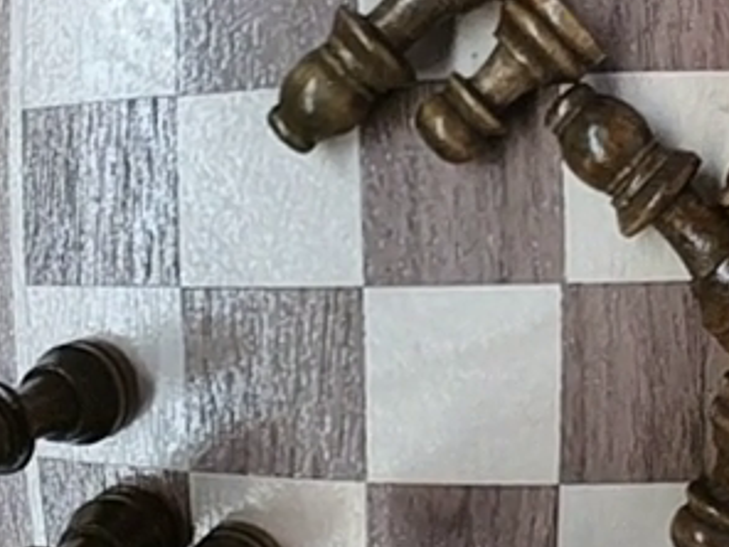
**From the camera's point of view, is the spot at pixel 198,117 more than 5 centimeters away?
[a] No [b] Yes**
b

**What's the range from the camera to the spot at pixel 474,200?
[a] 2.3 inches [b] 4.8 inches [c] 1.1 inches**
b

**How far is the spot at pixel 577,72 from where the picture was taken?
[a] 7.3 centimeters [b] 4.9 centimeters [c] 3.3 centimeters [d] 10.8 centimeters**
d

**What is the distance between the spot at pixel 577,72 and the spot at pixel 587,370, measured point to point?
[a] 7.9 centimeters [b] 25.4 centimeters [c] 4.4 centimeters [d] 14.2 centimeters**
c

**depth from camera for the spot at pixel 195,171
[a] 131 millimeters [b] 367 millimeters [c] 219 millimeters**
a

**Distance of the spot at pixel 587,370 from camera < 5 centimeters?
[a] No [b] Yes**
a

